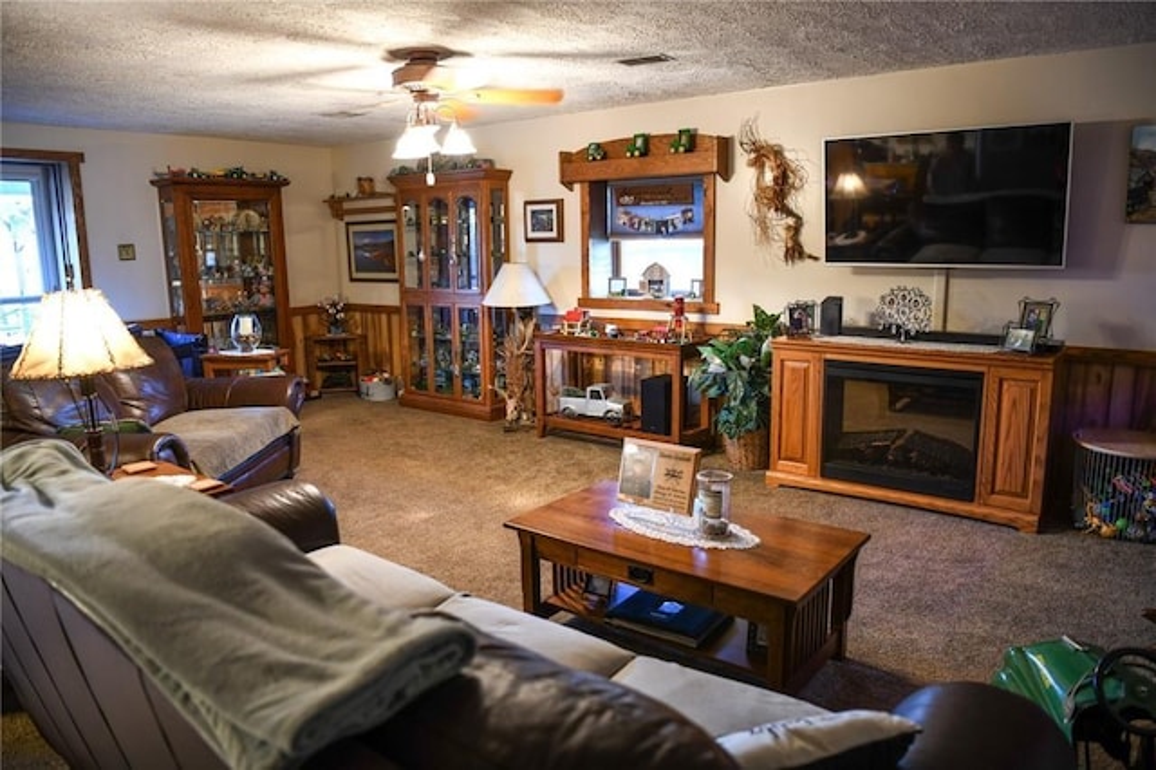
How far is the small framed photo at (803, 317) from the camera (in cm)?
462.5
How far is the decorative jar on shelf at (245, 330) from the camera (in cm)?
599.2
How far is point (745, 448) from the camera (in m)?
4.93
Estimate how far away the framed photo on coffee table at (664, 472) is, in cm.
273.4
